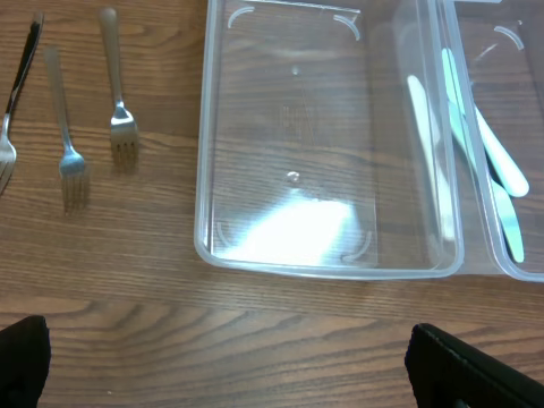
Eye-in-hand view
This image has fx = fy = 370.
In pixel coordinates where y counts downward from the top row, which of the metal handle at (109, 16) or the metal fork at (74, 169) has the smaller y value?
the metal handle

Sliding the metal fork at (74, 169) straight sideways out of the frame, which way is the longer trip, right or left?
right

